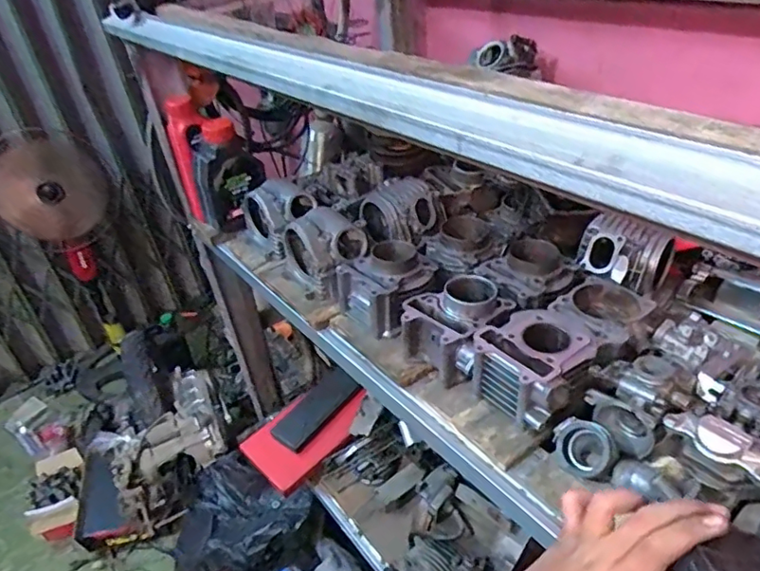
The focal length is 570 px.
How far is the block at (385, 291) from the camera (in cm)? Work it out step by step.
Edges: (411, 244), (351, 319)
Real span ≈ 13.6 cm
Span in pixels = √((411 − 351)² + (319 − 244)²) = 96 px
Distance = focal length × real span / span in pixels = 570 × 13.6 / 96 = 80.8 cm
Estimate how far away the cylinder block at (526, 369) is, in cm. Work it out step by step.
Edges: (471, 357), (595, 357)
Real span ≈ 13.9 cm
Span in pixels = 595 − 471 = 124 px
Distance = focal length × real span / span in pixels = 570 × 13.9 / 124 = 63.9 cm
